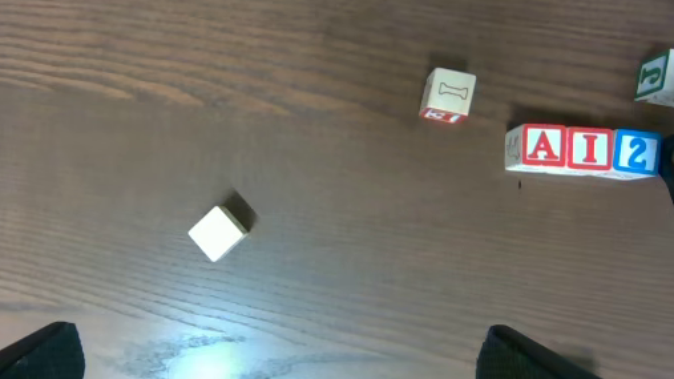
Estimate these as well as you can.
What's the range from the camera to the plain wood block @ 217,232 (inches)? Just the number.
12.6
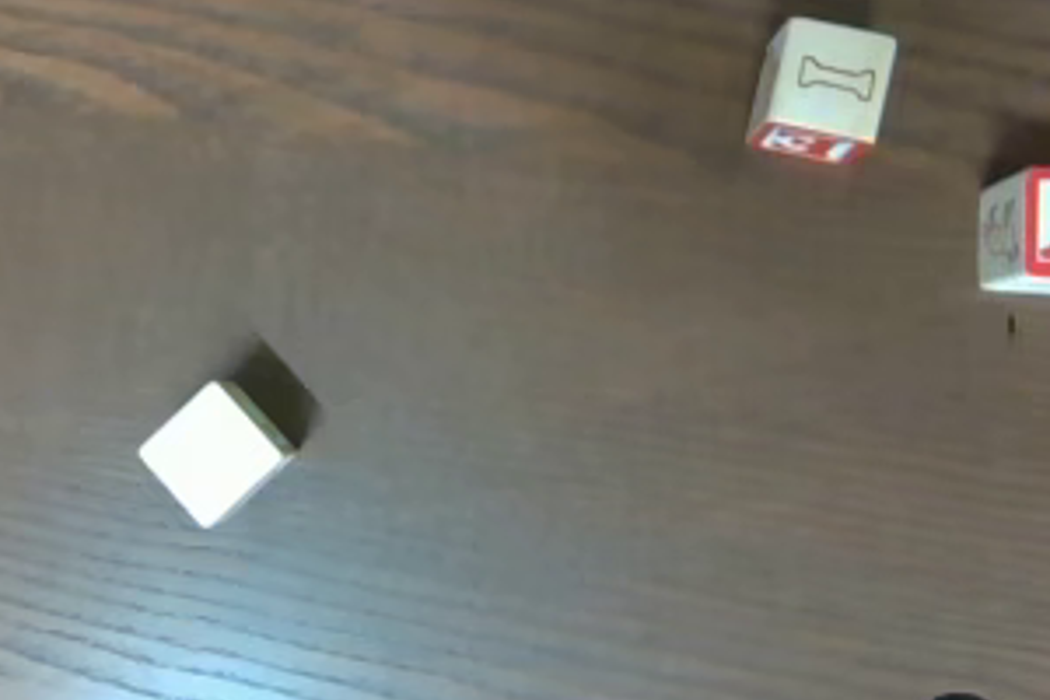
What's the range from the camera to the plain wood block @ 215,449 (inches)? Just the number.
12.6
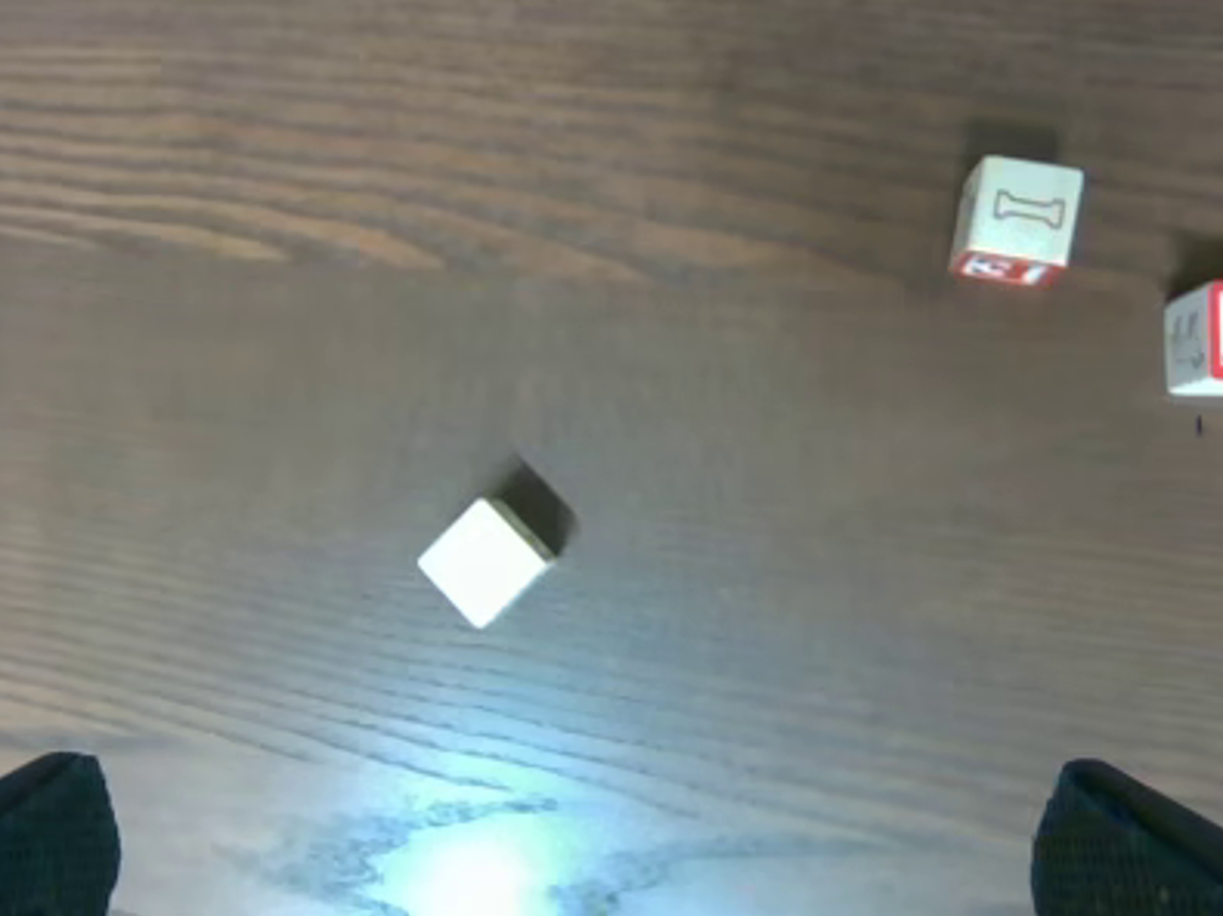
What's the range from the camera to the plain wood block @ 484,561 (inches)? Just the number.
12.7
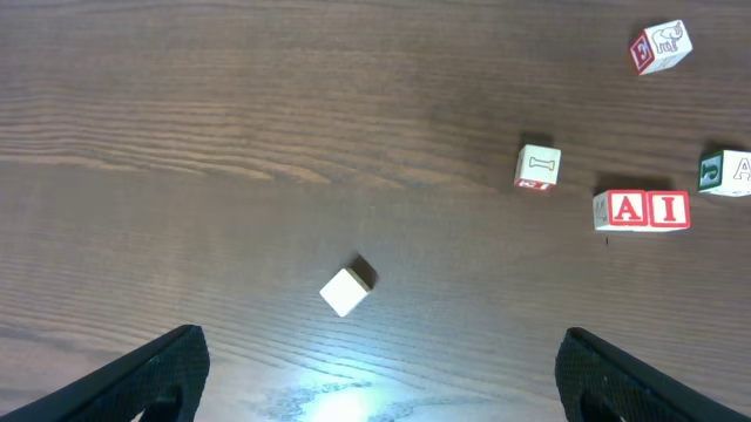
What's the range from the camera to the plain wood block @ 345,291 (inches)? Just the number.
12.9
